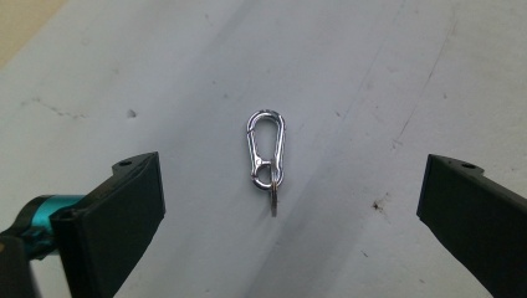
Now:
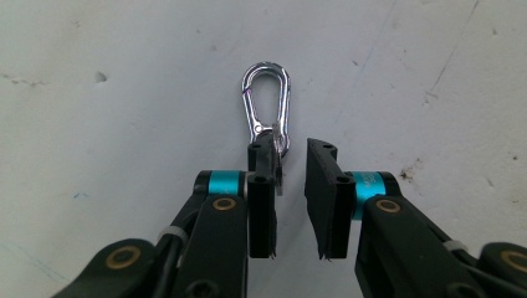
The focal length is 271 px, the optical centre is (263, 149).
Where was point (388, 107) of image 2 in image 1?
[363, 150]
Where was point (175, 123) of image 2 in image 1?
[190, 154]
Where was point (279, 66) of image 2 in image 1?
[276, 113]
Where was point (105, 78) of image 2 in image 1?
[134, 115]
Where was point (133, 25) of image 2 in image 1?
[162, 74]
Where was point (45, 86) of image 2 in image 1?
[85, 118]
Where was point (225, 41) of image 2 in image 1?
[235, 91]
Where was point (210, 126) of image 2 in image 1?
[219, 158]
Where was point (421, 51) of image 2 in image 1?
[390, 108]
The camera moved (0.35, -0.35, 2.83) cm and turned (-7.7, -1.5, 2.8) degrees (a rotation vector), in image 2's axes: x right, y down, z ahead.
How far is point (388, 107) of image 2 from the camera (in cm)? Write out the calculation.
Same point in image 1: (363, 150)
Lens distortion: small
With the camera's turn undone = (363, 150) rotated by (7.7, 1.5, -2.8) degrees = (371, 108)
Shift in x = 371 - 388 = -17 px
Pixels from centre = 371 - 263 = 108 px
Depth = (focal length * move right - pixels from centre * move ahead) / shift = (271 * 0.35 - 108 * 2.83) / (-17) = (94.85 - 305.64) / (-17) = -210.79 / (-17) = 12.4 cm
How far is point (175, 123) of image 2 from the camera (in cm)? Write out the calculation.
Same point in image 1: (190, 154)
Lens distortion: small
With the camera's turn undone = (190, 154) rotated by (7.7, 1.5, -2.8) degrees = (197, 121)
Shift in x = 197 - 175 = 22 px
Pixels from centre = 197 - 263 = -66 px
Depth = (focal length * move right - pixels from centre * move ahead) / shift = (271 * 0.35 - (-66) * 2.83) / 22 = (94.85 - (-186.78)) / 22 = 281.63 / 22 = 12.8 cm
